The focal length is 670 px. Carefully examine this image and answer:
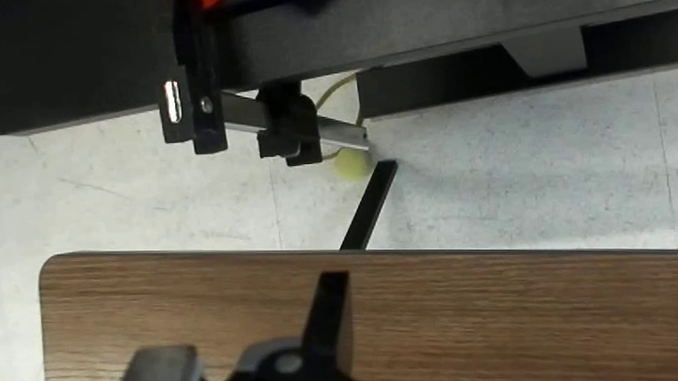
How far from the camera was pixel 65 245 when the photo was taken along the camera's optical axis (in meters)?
1.376

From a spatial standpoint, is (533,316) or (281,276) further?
(281,276)

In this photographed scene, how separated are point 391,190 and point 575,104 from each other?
333 millimetres

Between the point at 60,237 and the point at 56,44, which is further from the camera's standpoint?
the point at 60,237

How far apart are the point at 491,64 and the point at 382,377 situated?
2.652 ft

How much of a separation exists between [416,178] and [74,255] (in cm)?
78.4

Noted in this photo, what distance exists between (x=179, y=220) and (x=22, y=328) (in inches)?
16.88

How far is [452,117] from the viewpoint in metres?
1.108

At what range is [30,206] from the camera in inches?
55.18

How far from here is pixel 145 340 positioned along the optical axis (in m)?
0.381

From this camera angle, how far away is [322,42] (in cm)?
35.0

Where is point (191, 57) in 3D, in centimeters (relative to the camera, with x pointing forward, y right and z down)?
(33.9, -7.0, -6.4)

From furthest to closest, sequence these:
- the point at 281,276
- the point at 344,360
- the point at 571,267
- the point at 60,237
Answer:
the point at 60,237 → the point at 281,276 → the point at 571,267 → the point at 344,360

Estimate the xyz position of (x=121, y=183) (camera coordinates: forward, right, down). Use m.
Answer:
(1.320, -0.402, -0.011)

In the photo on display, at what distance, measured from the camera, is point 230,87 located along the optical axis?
0.373 m

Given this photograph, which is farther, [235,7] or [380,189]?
[380,189]

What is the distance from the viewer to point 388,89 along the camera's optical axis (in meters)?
1.117

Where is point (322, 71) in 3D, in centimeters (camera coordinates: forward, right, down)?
(35.8, -0.8, -6.2)

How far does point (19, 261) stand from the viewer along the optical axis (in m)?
1.419

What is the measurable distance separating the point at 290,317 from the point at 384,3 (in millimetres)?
165

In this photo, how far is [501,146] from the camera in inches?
42.49

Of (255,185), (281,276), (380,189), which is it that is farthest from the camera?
(255,185)

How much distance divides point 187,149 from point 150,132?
0.268ft
